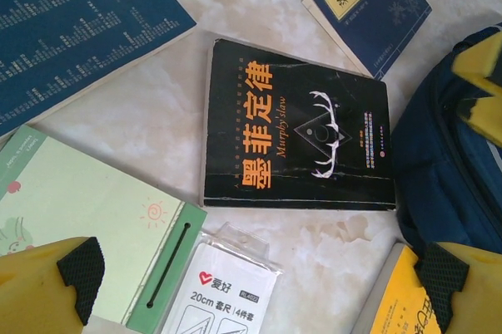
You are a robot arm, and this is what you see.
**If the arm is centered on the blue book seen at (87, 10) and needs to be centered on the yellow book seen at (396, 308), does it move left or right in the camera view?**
Right.

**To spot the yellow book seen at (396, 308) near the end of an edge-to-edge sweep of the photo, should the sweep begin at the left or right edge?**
Left.

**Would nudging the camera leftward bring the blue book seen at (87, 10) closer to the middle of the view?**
Yes.

